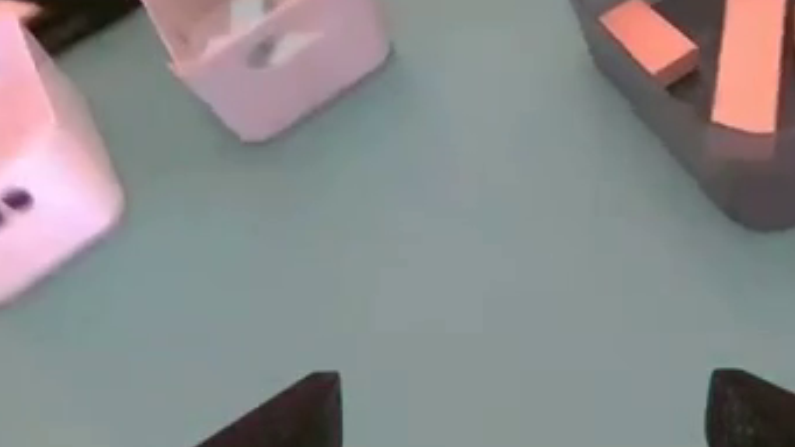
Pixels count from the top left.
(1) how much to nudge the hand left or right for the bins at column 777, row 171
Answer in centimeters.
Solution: Right 12.1 cm
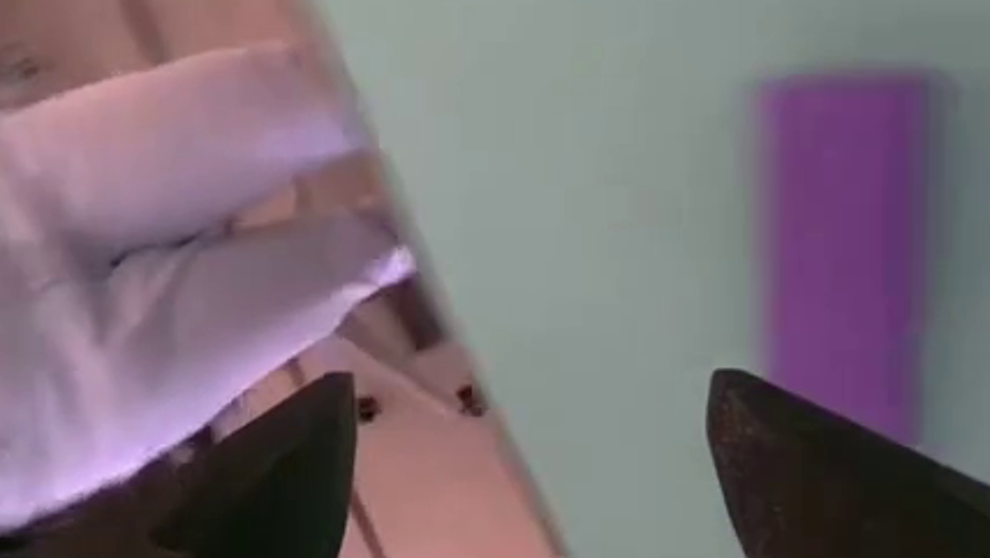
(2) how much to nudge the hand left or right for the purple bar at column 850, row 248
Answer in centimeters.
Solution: Right 5.8 cm
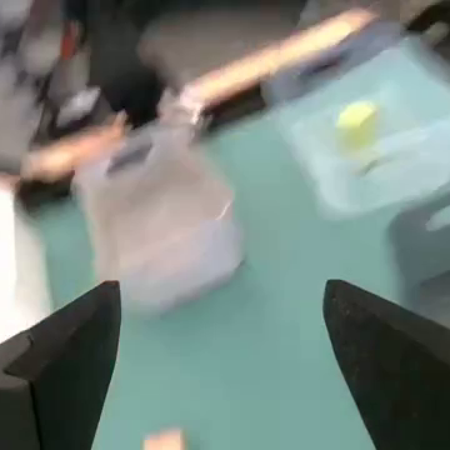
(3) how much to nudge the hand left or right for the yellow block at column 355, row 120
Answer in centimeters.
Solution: Right 15.1 cm
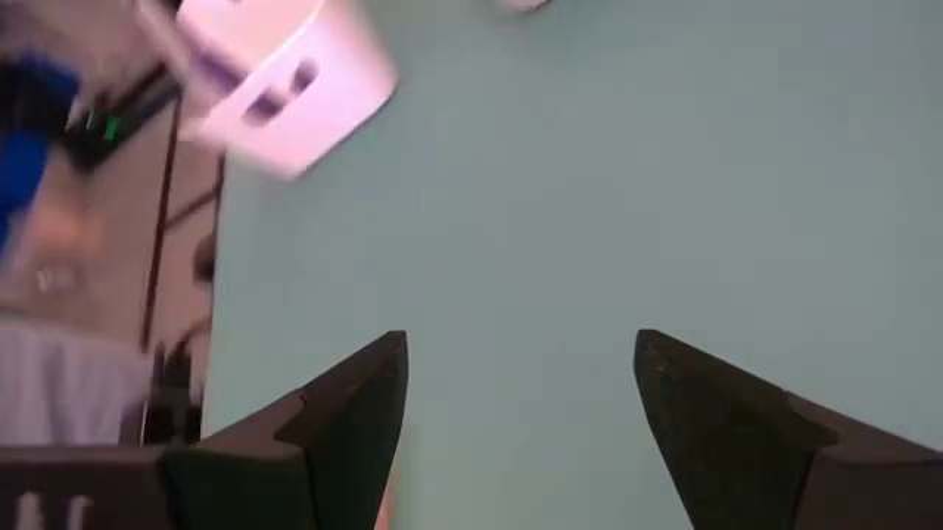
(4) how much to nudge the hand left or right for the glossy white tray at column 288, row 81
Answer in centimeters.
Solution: Left 12.6 cm
